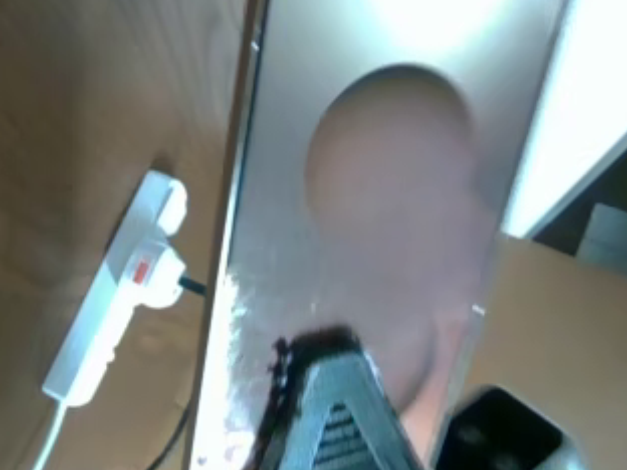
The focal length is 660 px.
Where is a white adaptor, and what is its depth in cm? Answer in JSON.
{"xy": [139, 272], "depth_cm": 51.4}
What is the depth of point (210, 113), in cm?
63.0
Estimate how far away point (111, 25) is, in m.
0.410
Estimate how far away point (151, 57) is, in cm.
47.5
